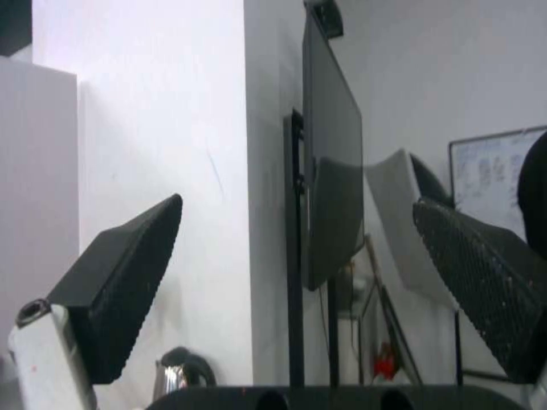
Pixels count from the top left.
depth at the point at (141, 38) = 0.990 meters
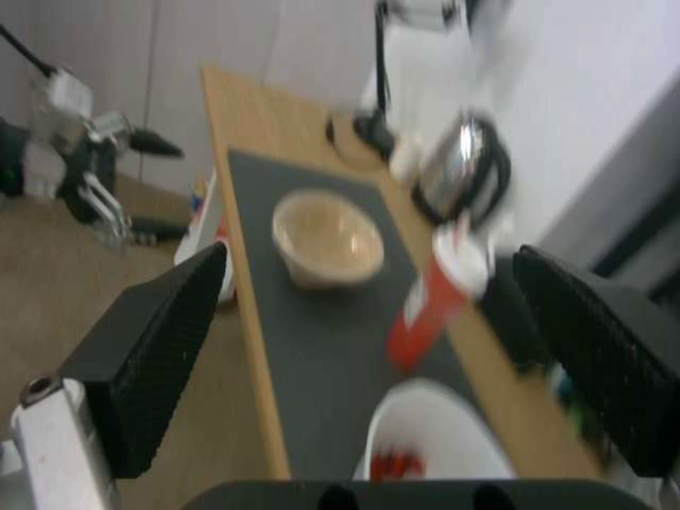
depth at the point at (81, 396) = 0.064 meters
